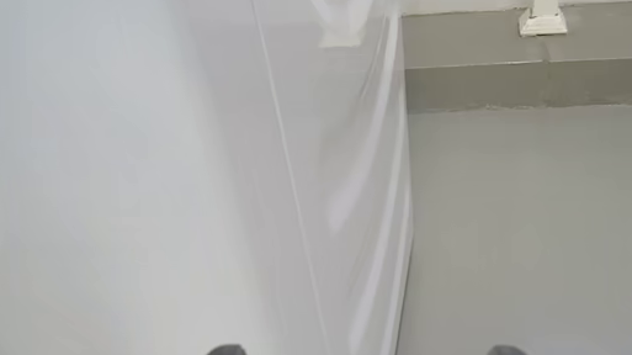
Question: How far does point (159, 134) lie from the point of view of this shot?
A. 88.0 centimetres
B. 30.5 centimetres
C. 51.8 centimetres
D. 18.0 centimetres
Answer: D

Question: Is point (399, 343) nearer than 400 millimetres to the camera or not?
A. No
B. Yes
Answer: A

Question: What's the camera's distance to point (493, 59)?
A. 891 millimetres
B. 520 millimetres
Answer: A

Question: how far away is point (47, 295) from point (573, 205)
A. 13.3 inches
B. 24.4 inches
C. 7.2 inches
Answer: B

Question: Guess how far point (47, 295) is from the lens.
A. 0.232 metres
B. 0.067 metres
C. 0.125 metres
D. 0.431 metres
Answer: A

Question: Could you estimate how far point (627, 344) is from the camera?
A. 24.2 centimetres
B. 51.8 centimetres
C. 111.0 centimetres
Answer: B

